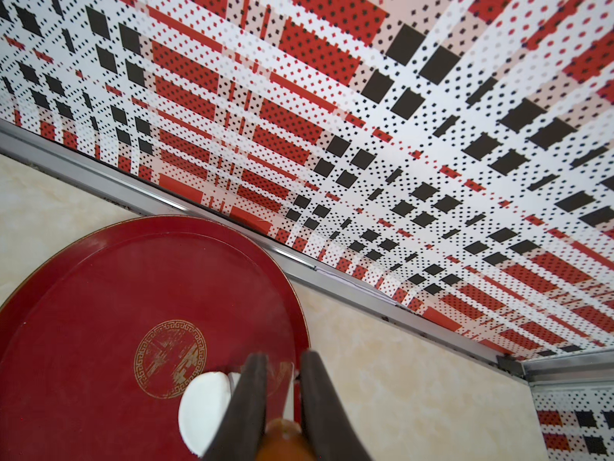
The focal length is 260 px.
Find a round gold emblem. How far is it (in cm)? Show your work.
Pixel: (172, 349)
Edges: (145, 336), (191, 378)
Apparent size = √((191 − 145)² + (378 − 336)²) = 62 px
True size ≈ 6.4 cm
Distance from the camera = focal length × true size / apparent size = 260 × 6.4 / 62 = 26.8 cm
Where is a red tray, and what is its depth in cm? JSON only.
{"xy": [154, 304], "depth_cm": 29.0}
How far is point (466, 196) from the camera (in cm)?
27.9
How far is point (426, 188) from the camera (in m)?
0.29
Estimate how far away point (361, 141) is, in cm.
26.6
